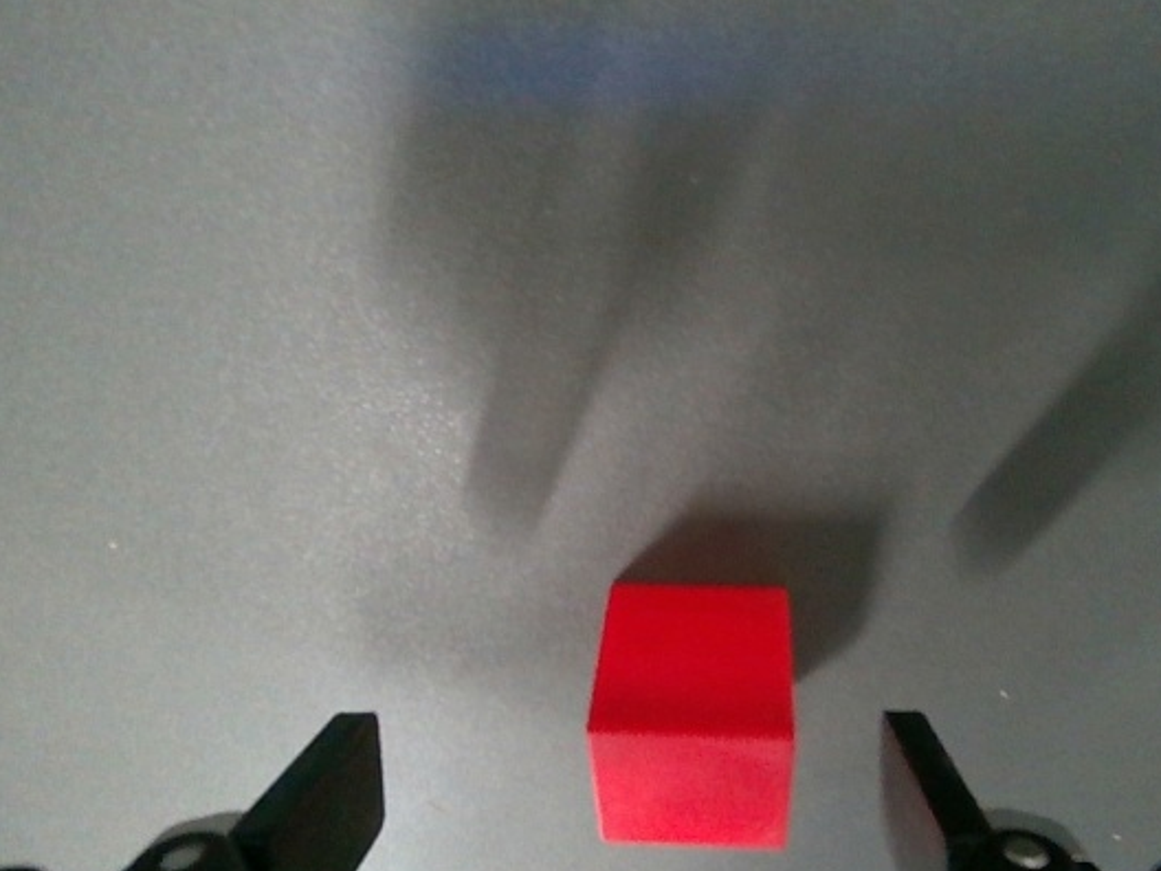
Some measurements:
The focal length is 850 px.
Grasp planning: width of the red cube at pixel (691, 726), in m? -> 0.035 metres
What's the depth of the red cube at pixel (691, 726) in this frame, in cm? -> 14.3 centimetres
